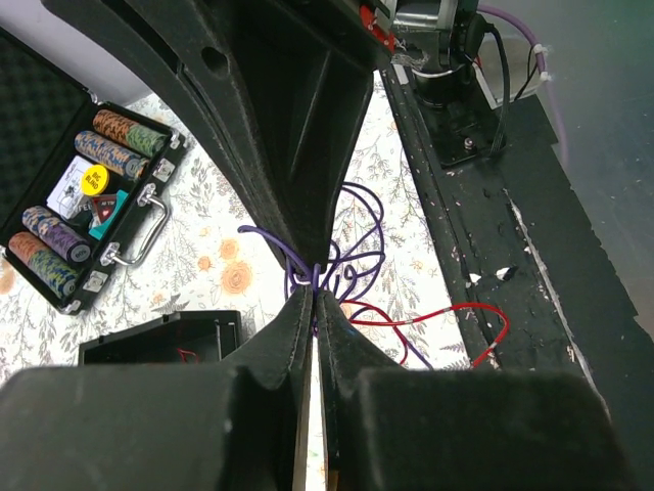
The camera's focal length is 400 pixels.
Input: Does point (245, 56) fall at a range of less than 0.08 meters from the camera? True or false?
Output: false
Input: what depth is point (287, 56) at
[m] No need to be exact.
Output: approx. 0.14 meters
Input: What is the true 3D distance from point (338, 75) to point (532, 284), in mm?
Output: approx. 314 millimeters
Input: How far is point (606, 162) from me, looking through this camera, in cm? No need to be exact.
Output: approx. 38 centimeters
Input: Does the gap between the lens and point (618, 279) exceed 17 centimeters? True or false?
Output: true
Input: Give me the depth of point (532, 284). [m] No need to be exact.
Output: approx. 0.37 meters
